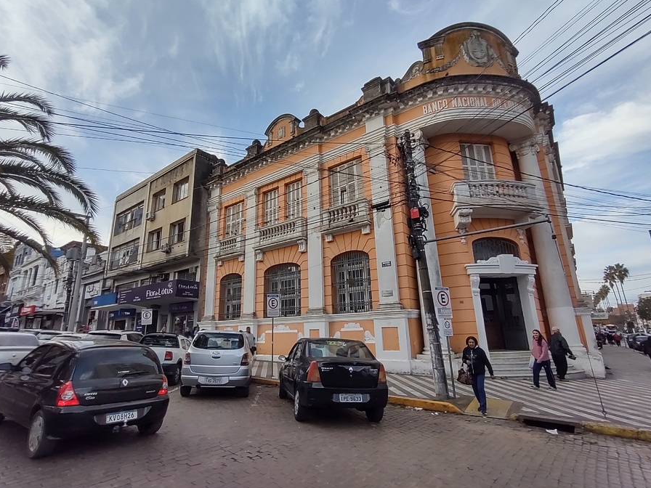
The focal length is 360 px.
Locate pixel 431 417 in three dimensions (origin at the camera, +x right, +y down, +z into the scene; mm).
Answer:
(2226, 3645, 7710)

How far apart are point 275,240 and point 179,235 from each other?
8.96 metres

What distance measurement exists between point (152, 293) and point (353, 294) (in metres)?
12.3

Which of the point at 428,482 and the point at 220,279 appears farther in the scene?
the point at 220,279

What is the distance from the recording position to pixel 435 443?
5.92 meters

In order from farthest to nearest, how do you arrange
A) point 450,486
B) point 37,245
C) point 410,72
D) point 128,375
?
point 410,72
point 37,245
point 128,375
point 450,486

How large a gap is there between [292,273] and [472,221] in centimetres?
815

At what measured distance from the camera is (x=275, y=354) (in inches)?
650

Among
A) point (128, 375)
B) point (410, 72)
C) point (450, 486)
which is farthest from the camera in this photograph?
point (410, 72)

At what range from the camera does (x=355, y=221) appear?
49.7ft

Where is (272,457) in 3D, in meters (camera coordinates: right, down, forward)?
(-0.72, 2.93, 5.00)

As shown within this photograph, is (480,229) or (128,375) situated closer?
(128,375)

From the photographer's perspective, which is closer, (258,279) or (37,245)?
(37,245)

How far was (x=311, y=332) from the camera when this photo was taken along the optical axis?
50.0ft

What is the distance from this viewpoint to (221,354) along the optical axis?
907 centimetres

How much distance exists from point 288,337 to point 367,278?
4.50 m

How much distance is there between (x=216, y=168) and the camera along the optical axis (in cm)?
2237

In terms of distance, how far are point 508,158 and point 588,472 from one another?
13.0 meters

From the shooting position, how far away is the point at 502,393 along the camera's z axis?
31.9ft

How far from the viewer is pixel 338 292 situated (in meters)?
15.5

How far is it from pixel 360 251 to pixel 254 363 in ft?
22.5

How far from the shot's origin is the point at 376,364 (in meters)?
7.08

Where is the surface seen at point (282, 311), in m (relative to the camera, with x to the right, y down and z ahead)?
(-2.04, 3.15, 17.12)
